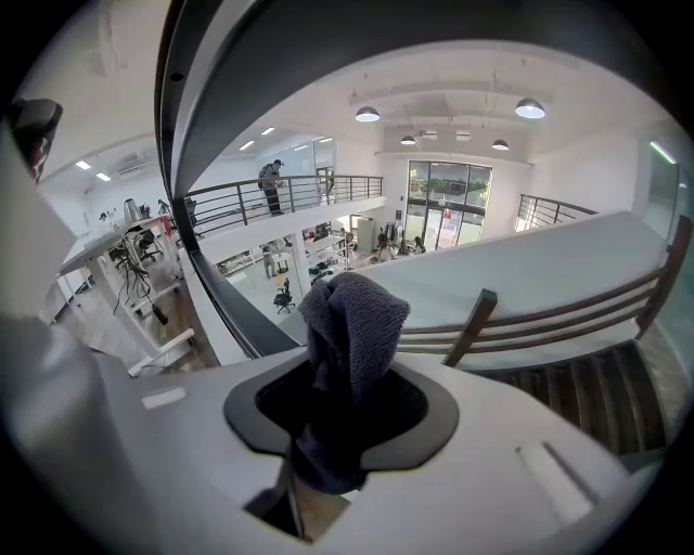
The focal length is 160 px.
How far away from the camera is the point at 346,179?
5155 millimetres

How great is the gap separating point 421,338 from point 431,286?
0.721m

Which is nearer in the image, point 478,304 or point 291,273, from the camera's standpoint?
point 478,304

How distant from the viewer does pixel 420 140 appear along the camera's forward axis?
15.997 feet

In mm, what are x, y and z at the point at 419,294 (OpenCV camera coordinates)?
(767, 220, 1582)

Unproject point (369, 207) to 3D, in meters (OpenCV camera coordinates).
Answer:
(1.005, -2.577, 6.206)

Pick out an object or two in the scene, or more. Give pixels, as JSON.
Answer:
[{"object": "bunched grey cloth", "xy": [350, 324]}]

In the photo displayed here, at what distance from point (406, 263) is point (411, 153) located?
20.666 feet

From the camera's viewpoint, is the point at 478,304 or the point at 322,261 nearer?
the point at 478,304

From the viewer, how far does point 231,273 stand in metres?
6.932

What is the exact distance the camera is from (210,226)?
256.8 centimetres

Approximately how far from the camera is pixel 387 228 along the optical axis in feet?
24.705

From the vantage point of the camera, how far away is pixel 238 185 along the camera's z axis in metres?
2.521

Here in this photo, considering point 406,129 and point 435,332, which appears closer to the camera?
point 435,332

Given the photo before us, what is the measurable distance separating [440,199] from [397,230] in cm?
232.6

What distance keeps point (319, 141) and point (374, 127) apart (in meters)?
2.320

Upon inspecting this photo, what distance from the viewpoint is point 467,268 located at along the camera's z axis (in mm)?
1183

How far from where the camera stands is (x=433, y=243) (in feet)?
22.933
